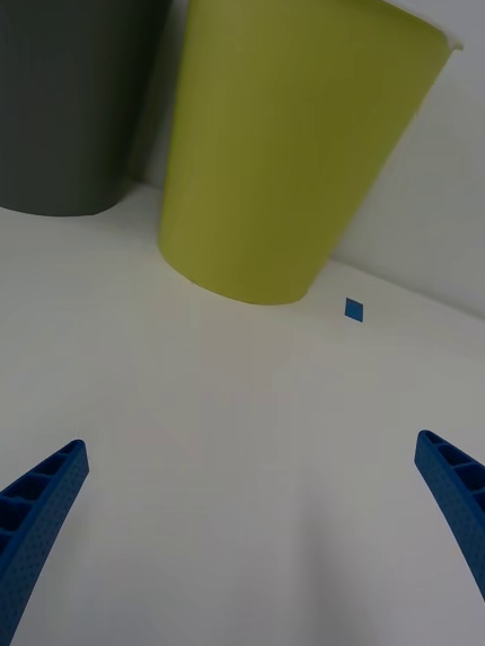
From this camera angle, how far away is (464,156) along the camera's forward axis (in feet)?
1.422

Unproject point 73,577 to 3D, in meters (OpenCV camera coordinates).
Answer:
(-0.067, 0.102, 0.177)

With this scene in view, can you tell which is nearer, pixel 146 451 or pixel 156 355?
pixel 146 451

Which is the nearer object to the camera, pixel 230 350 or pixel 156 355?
pixel 156 355

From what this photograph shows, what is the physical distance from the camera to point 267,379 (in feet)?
1.020

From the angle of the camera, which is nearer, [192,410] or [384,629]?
[384,629]

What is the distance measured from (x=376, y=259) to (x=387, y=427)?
0.256m

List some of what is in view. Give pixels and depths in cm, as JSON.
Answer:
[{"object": "light green bin", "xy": [289, 140], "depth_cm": 29.7}, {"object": "gray bin", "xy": [62, 83], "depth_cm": 32.5}]

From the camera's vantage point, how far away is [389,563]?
226mm

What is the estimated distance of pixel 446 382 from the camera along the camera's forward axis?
38.3cm

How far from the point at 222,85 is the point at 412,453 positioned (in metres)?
0.279

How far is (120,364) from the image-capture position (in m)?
0.277

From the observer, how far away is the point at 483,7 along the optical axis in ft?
1.197

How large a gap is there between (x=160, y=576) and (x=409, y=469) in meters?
0.174

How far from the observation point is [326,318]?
0.405 m

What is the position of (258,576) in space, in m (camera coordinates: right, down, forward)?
(0.007, 0.115, 0.200)

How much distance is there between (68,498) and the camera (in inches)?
5.08

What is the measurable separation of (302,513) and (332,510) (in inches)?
0.75
